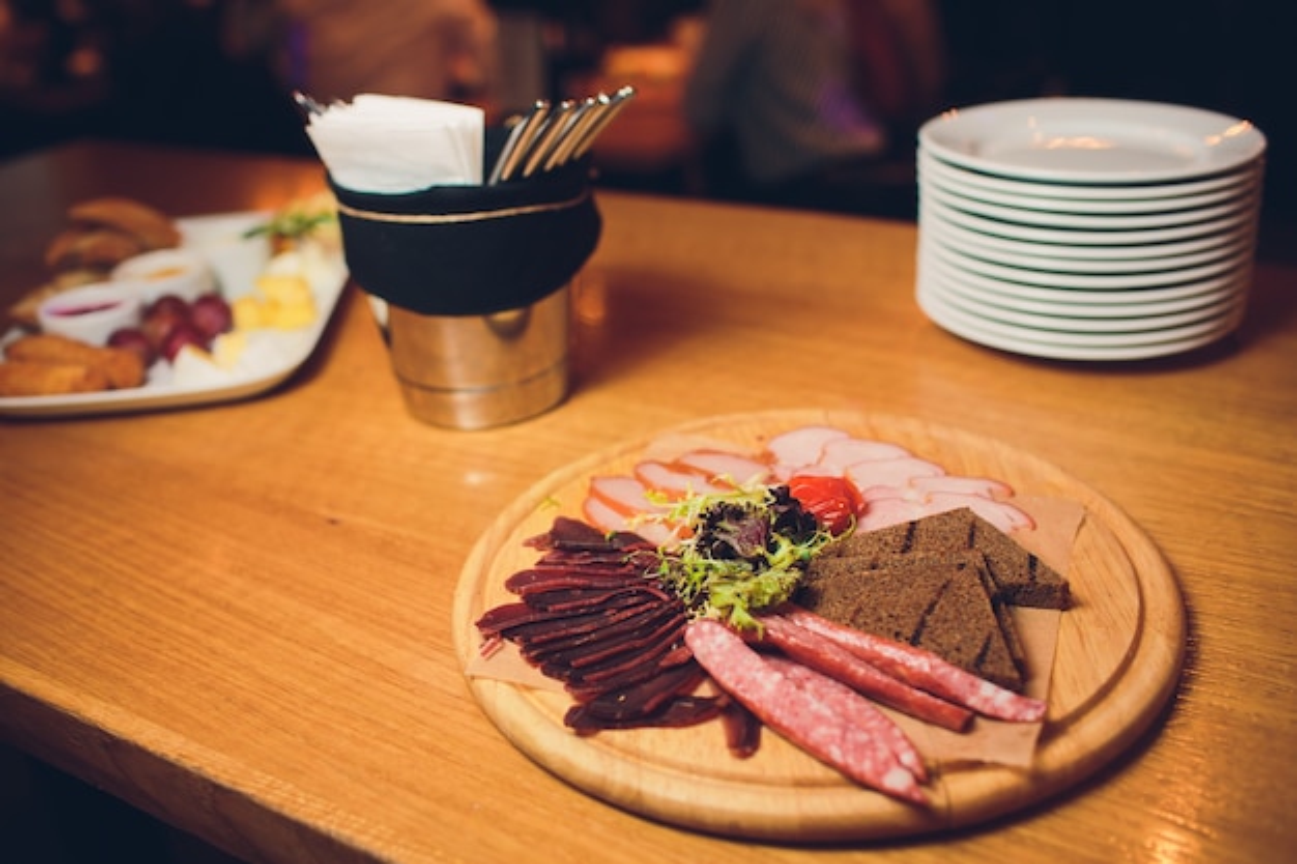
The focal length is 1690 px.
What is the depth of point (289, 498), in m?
0.916
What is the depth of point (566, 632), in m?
0.745
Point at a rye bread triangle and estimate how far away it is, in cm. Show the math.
Position in the image: (968, 537)
Opposite edges: (846, 537), (1065, 583)
Size in the image = sqrt((1065 - 846)**2 + (583 - 537)**2) = 224 px
Real size ~ 10.3 cm
Depth = focal length * real size / size in the image = 1690 * 10.3 / 224 = 77.7 cm
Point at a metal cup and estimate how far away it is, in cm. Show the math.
Position in the image: (481, 363)
Opposite edges: (394, 369), (566, 355)
Size in the image = sqrt((566 - 394)**2 + (369 - 355)**2) = 173 px
Real size ~ 9.8 cm
Depth = focal length * real size / size in the image = 1690 * 9.8 / 173 = 95.7 cm
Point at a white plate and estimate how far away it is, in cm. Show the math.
Position in the image: (1088, 193)
Opposite edges: (918, 164), (1258, 181)
Size in the image = sqrt((1258 - 918)**2 + (181 - 164)**2) = 340 px
Real size ~ 18.5 cm
Depth = focal length * real size / size in the image = 1690 * 18.5 / 340 = 92.0 cm
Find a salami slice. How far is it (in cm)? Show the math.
Position in the image: (925, 670)
Opposite edges: (786, 612), (1041, 720)
Size in the image = sqrt((1041 - 786)**2 + (720 - 612)**2) = 277 px
Real size ~ 11.5 cm
Depth = focal length * real size / size in the image = 1690 * 11.5 / 277 = 70.2 cm
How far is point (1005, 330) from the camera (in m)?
0.981
